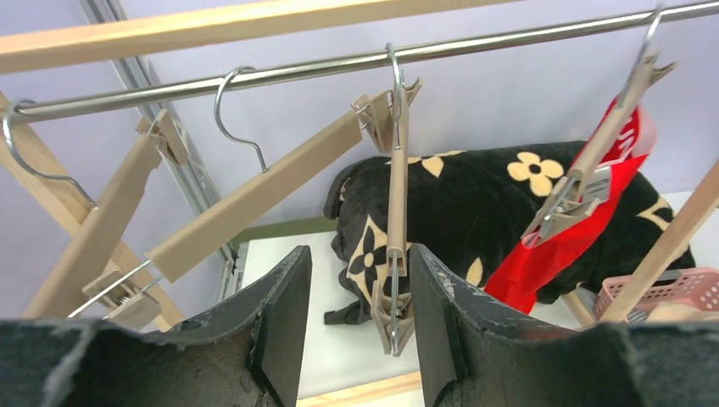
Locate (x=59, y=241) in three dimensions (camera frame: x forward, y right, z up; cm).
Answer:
(40.5, -34.1, -4.1)

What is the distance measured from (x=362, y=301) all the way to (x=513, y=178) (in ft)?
1.13

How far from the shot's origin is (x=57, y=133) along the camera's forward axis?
411 mm

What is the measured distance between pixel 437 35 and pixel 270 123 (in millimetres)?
350

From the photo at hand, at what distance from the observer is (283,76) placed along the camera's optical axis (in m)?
0.21

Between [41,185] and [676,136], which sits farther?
[676,136]

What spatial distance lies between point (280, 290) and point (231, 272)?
0.81 m

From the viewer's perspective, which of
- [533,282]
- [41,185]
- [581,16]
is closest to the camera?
[41,185]

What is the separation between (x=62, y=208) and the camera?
230 mm

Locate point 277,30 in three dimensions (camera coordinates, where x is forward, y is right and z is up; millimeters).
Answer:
(194, -47, 93)

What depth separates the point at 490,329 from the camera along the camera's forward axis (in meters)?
0.07

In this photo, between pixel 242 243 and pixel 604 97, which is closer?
pixel 604 97

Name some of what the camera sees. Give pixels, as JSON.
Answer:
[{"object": "bare hanger", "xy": [397, 194]}]

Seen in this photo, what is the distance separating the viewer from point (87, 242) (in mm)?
225

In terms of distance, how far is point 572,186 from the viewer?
0.778 feet

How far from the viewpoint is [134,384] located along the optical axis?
4.5 centimetres

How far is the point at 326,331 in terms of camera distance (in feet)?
2.27

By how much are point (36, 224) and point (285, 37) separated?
1.421 ft
